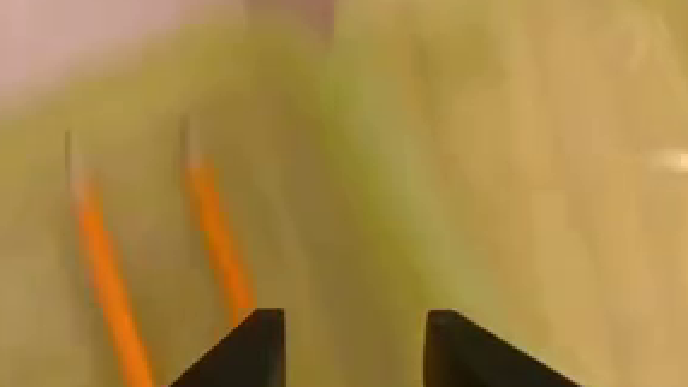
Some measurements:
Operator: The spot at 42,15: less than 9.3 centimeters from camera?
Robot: No
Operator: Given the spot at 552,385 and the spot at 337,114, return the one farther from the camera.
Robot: spot at 337,114
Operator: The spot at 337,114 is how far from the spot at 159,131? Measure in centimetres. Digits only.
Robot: 5.4
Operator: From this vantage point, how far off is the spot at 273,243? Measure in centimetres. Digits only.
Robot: 23.1
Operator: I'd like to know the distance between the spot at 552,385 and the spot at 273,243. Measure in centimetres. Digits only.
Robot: 15.5
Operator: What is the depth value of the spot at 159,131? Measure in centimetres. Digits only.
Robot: 23.0
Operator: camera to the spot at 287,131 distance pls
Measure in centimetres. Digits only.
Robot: 23.7
